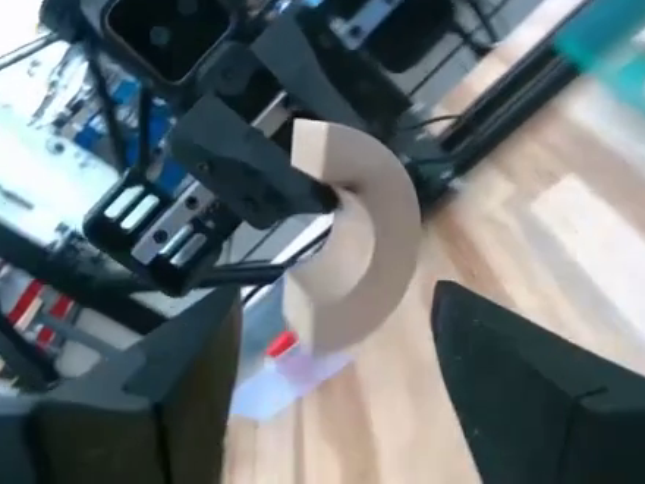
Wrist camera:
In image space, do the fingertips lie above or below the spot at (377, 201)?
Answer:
below
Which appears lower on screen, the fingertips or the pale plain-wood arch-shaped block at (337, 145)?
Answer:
the fingertips
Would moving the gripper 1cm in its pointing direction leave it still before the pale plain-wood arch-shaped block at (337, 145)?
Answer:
yes
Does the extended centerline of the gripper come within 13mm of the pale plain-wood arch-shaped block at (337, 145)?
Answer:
no
